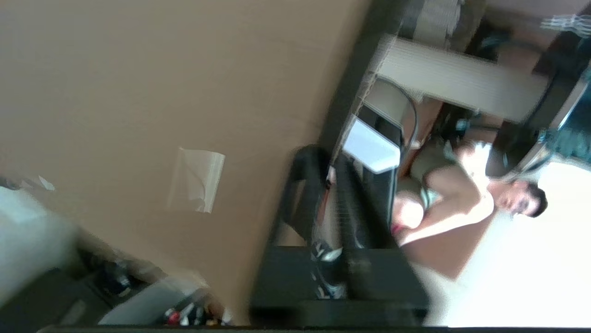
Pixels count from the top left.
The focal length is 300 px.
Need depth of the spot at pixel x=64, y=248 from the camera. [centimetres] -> 58.6 centimetres from the camera.
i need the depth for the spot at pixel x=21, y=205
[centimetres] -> 50.3 centimetres.
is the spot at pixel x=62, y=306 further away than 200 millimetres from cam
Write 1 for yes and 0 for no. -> 1
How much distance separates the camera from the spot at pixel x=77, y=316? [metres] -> Its depth is about 0.449 metres.
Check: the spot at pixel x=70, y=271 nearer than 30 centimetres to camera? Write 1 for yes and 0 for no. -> 0
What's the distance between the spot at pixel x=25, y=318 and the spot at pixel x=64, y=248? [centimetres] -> I get 13.1 centimetres.
